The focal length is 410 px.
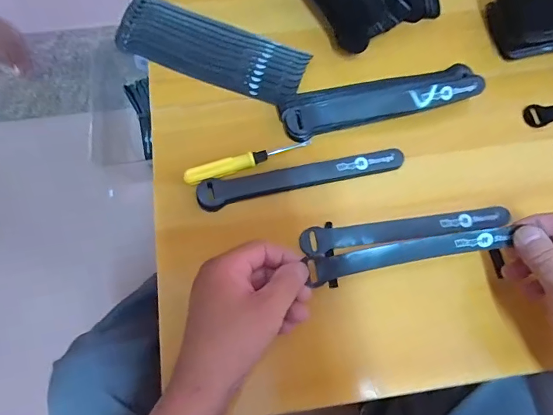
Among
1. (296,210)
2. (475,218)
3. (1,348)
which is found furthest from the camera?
(1,348)

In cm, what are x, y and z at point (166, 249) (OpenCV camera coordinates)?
(-10.2, 3.9, 38.4)

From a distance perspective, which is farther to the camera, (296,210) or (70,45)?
(70,45)

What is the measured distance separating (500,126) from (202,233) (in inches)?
13.99

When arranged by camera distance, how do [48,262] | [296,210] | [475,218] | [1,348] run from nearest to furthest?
[475,218]
[296,210]
[1,348]
[48,262]

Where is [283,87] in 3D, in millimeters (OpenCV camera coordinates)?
(8, -121, 411)

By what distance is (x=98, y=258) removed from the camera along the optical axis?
1197 millimetres

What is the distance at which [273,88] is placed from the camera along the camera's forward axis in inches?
16.28

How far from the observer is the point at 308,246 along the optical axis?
377 mm

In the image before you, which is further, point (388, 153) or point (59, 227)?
point (59, 227)

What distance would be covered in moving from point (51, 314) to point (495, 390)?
42.29 inches

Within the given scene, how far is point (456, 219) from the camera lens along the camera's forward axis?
14.95 inches

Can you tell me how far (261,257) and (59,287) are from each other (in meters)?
0.988

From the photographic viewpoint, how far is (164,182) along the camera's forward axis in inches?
15.83

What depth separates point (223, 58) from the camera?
427 millimetres

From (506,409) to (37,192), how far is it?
1.147 metres

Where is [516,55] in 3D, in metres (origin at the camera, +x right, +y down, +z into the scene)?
(0.261, -0.166, 0.428)

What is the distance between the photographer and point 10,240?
3.469 ft

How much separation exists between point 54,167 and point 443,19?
105.0 cm

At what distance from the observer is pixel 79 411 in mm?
359

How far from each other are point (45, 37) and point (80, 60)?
0.098m

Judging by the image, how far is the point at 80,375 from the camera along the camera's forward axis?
0.366 metres

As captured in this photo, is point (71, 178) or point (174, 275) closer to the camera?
point (174, 275)
